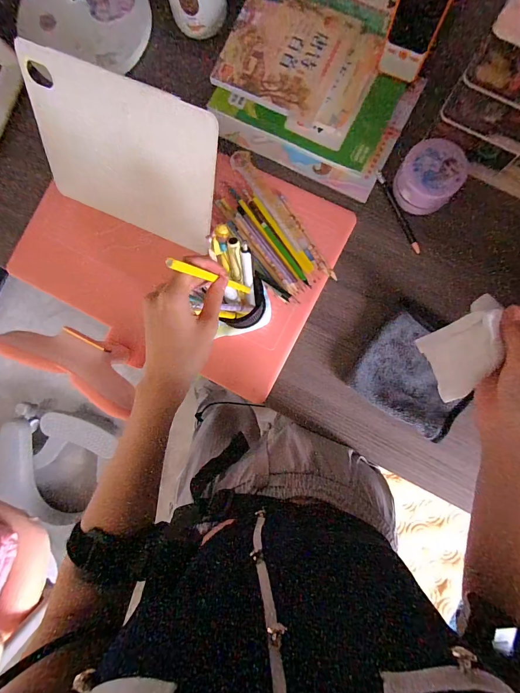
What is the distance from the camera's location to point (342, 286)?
1.635ft

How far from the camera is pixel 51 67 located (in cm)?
39.7

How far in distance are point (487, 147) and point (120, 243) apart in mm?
537

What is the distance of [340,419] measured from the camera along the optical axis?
0.49m

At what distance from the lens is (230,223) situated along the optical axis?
49.8cm

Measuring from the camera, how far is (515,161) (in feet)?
1.48

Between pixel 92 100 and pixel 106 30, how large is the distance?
0.27m

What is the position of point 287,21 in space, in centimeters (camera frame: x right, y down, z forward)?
(3.9, -47.2, 48.0)

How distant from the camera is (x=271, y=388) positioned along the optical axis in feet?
1.63

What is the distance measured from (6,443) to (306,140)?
131.9cm

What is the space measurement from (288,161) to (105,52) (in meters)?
0.38

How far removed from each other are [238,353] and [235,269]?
14.5 cm

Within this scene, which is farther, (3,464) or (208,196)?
(3,464)

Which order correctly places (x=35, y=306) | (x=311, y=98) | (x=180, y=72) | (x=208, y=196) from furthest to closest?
(x=35, y=306), (x=180, y=72), (x=311, y=98), (x=208, y=196)

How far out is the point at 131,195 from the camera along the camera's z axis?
1.628ft

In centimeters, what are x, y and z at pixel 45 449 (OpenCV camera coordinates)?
(-77.9, 37.4, 120.4)

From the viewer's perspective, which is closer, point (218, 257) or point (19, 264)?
point (218, 257)

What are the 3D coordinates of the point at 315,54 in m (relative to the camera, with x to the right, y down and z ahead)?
(0.079, -0.419, 0.473)

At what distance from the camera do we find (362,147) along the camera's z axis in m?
0.49

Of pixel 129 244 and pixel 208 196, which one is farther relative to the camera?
pixel 129 244

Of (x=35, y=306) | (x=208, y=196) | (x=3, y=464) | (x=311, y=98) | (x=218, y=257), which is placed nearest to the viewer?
(x=218, y=257)

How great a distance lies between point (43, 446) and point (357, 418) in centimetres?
119.7

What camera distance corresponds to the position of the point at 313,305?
496 millimetres
